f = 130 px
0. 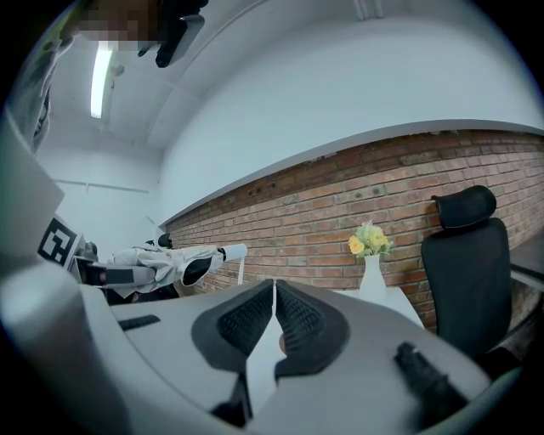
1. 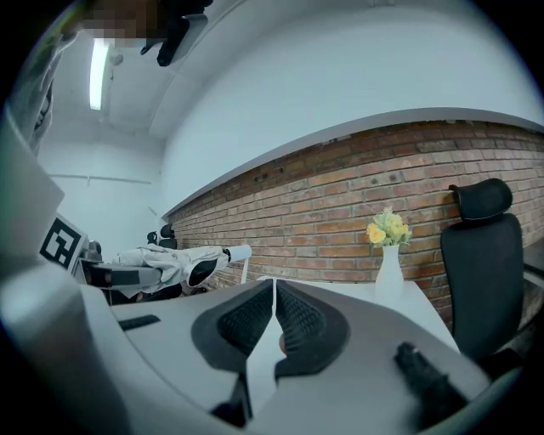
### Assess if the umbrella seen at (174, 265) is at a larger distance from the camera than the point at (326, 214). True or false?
false

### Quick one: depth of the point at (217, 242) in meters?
about 1.111 m

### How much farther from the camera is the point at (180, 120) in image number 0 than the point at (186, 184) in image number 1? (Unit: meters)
0.650 m

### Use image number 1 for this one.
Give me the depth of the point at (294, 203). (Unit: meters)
about 0.693 m

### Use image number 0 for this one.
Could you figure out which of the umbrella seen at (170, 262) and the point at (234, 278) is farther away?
the point at (234, 278)

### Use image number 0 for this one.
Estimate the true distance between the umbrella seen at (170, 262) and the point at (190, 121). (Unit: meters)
about 2.312 m

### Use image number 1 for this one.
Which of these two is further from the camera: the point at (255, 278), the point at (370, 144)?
the point at (255, 278)

